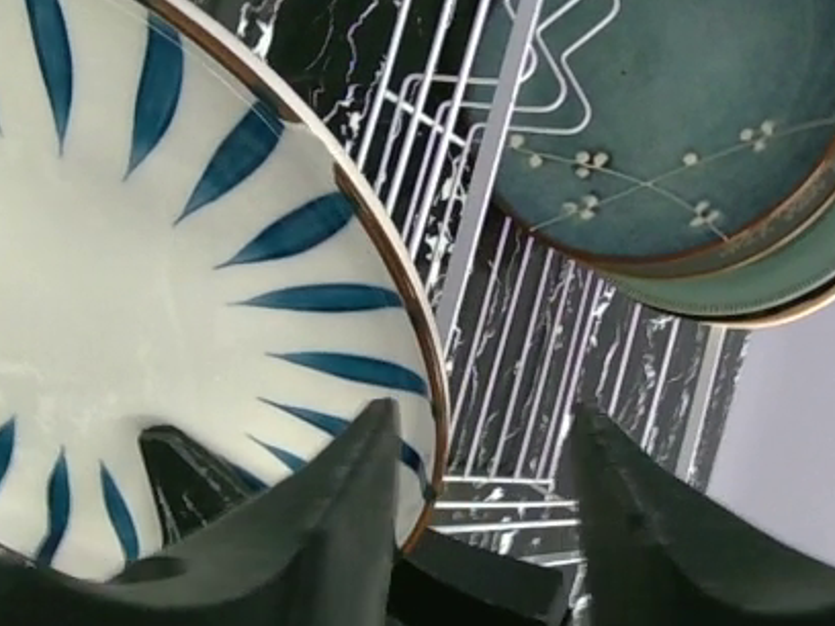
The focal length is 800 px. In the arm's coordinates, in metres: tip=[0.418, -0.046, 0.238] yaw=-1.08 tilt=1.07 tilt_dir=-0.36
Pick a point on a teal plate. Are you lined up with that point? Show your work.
Teal plate: at (805, 269)
Going straight down, the gripper lands at: (220, 332)
Offset right in the image ≈ 0.355 m
Offset up in the image ≈ -0.034 m (measured parallel to the ground, though from here the point appears above the landing spot)
Image right, in the arm's axes = (cos(yaw), sin(yaw)) = (cos(-1.08), sin(-1.08)) = (0.471, -0.882)
Image up, in the arm's axes = (-sin(yaw), cos(yaw)) = (0.882, 0.471)
Move = offset right × image right + offset up × image up = 0.355 × (0.471, -0.882) + (-0.034) × (0.882, 0.471) = (0.137, -0.329) m
Goal = tip + move = (0.418, -0.046) + (0.137, -0.329) = (0.555, -0.375) m
Length of the move = √(0.137² + (-0.329)²) = 0.356 m
Lined up (within 0.02 m)? 0.356 ≥ 0.02, so no
